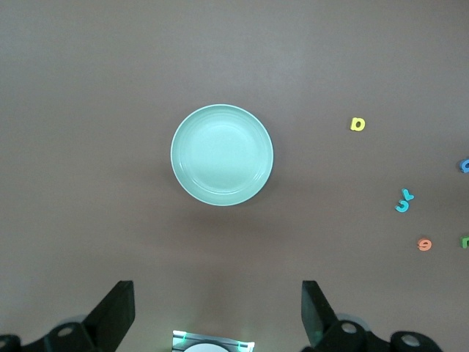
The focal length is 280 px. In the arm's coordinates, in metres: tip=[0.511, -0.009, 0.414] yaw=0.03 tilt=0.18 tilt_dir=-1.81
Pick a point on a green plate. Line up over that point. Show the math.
Green plate: at (221, 154)
Going straight down, the gripper lands at: (241, 155)
Offset right in the picture ≈ -0.038 m
Offset up in the picture ≈ 0.004 m
Picture right, in the arm's axes = (cos(yaw), sin(yaw)) = (cos(0.03), sin(0.03)) = (1.000, 0.030)
Picture up, in the arm's axes = (-sin(yaw), cos(yaw)) = (-0.030, 1.000)
Move = offset right × picture right + offset up × picture up = -0.038 × (1.000, 0.030) + 0.004 × (-0.030, 1.000) = (-0.038, 0.003) m
Goal = tip + move = (0.511, -0.009) + (-0.038, 0.003) = (0.473, -0.006) m
Length of the move = √((-0.038)² + 0.003²) = 0.038 m
Lined up already (within 0.02 m)? 0.038 ≥ 0.02, so no
